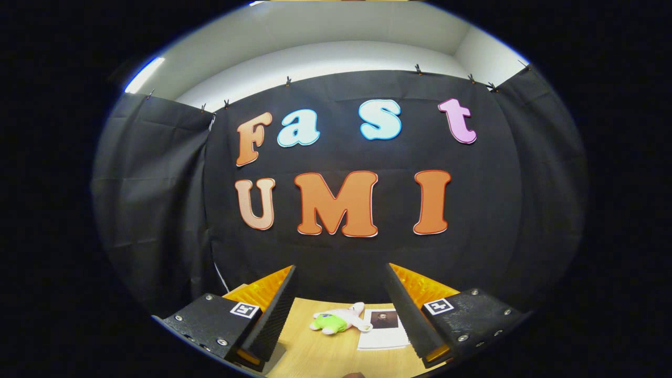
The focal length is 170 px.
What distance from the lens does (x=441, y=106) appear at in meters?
0.619

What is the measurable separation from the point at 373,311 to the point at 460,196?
0.639m

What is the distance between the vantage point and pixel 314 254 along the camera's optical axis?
723 millimetres

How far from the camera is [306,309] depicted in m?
0.573

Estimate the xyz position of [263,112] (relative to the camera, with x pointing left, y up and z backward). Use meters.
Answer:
(0.457, 0.564, -0.831)

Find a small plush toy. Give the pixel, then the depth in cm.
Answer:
(338, 319), 40.1 cm

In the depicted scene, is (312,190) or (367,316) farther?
(312,190)

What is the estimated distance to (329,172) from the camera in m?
0.720

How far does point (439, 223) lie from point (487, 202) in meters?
0.274

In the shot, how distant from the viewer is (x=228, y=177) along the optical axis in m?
0.863

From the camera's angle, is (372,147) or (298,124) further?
(298,124)

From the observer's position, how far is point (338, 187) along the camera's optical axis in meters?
0.710

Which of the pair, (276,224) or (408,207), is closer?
(408,207)

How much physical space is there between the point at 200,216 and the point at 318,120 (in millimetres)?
944

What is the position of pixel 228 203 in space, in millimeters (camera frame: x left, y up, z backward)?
(655, -54, -854)

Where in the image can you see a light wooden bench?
(320,352)

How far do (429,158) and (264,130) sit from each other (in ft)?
2.739

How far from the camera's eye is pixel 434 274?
59.9 cm

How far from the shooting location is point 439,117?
0.621 m
